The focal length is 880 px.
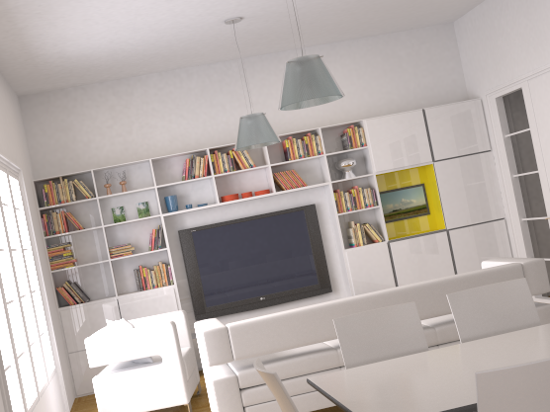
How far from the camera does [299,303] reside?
10.4m

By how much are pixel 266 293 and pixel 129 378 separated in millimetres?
3141

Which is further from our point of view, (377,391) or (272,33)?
(272,33)

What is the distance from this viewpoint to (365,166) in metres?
10.6

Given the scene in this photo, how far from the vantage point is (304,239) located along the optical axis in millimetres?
10409

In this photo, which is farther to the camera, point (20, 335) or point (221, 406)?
point (20, 335)

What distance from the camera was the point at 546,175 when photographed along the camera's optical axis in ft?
30.8

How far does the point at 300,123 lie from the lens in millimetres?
10636

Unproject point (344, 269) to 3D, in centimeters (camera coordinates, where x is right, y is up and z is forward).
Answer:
(82, -75, 1035)

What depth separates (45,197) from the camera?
9808 millimetres

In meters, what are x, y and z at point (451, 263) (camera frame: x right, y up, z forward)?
(2.09, -0.68, 10.46)

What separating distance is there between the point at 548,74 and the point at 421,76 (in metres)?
2.19

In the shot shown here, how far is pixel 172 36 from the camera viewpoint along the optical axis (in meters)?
8.67

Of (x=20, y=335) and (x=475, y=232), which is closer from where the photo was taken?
(x=20, y=335)

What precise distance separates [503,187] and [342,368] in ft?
15.9

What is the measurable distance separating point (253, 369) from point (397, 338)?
1687mm

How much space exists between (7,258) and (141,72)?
12.9 feet

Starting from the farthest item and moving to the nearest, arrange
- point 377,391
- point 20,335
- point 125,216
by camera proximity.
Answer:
1. point 125,216
2. point 20,335
3. point 377,391

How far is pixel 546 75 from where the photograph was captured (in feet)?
29.6

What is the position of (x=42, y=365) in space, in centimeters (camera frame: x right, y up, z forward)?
(-203, -139, 758)

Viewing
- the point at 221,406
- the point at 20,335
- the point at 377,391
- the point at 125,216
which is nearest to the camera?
the point at 377,391

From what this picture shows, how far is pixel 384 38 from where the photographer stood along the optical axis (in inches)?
428

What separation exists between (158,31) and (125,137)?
2214 mm
